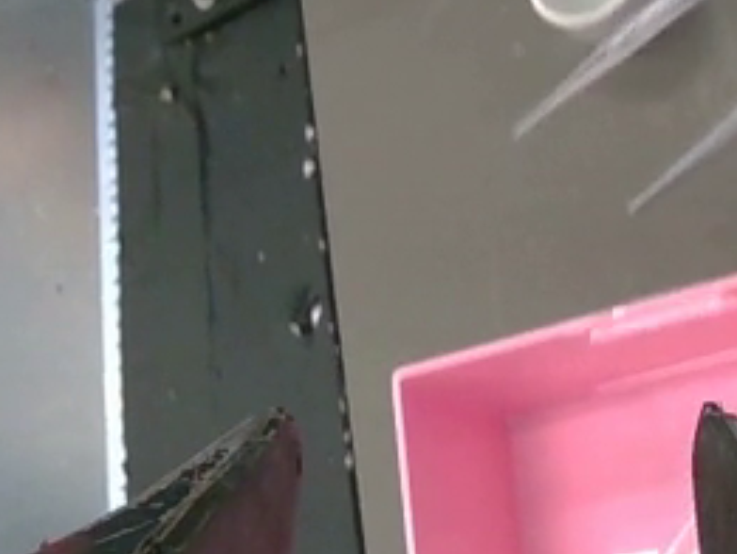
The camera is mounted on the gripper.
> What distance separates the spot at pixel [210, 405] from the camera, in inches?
19.1 in
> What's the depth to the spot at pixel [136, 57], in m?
0.580 m
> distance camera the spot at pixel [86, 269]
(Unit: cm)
55.5 cm
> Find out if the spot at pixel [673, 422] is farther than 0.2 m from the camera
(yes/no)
Yes
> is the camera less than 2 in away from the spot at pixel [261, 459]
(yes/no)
No
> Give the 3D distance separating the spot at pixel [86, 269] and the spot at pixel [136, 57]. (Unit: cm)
11.2 cm
